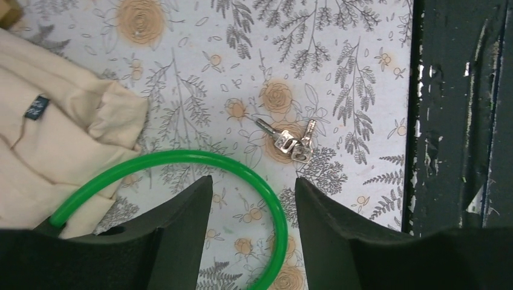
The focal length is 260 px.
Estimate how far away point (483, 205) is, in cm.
23.3
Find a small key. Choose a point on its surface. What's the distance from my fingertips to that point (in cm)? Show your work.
Where the fingertips would meet: pixel (253, 180), depth ≈ 14.9 cm
Small key: pixel (285, 141), depth ≈ 23.9 cm
Forward = object depth - fingertip depth = 23.9 - 14.9 = 9.0 cm
Right of the fingertips ≈ 2.8 cm
Down from the fingertips ≈ -2.4 cm
Straight-line distance = √(forward² + right² + down²) = √(9.0² + 2.8² + (-2.4)²) = 9.7 cm
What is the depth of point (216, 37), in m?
0.230
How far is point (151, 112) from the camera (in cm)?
24.8
